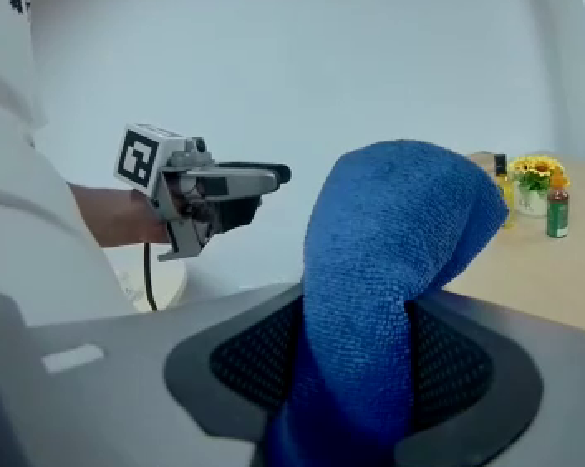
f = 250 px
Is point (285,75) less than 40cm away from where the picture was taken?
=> No
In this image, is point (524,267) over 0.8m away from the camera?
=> No
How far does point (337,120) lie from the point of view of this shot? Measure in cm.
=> 94.3cm
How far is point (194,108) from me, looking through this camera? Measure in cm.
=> 96.5cm
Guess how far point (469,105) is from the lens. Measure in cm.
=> 85.8cm
